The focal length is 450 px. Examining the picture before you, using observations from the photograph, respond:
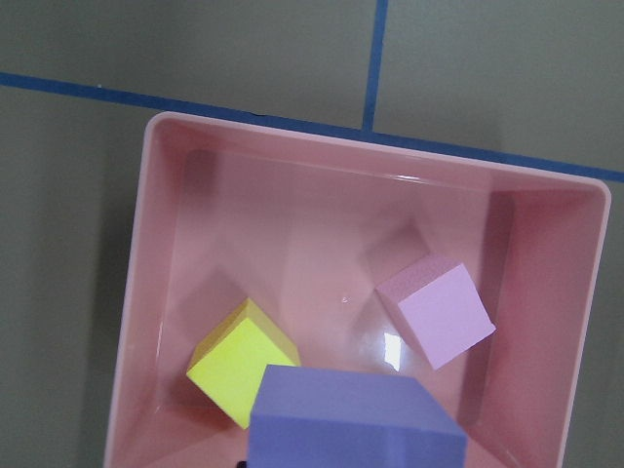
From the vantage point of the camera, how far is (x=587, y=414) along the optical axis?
454mm

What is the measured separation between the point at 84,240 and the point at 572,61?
46.4cm

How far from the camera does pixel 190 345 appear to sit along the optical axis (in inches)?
15.54

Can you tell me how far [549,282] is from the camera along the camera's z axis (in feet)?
1.217

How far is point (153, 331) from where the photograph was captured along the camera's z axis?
1.195 ft

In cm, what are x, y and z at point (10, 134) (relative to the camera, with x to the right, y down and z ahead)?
(-24.3, -8.2, 36.3)

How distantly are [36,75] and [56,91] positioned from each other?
1.9 centimetres

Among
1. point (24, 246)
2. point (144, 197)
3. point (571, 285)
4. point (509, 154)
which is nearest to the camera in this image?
point (144, 197)

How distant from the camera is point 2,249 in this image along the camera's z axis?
0.370 meters

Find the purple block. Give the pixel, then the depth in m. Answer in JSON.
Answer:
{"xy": [353, 422], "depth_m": 0.128}

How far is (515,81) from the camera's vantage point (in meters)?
0.412

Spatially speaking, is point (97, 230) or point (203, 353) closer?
point (203, 353)

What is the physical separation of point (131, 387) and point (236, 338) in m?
0.079

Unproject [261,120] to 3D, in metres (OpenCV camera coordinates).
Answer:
(-0.043, -0.099, 0.387)

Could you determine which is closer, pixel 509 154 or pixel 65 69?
pixel 65 69

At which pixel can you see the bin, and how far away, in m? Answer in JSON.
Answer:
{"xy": [147, 293], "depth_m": 0.323}

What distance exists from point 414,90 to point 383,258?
153 mm

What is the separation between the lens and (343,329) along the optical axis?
410mm

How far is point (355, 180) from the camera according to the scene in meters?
0.400
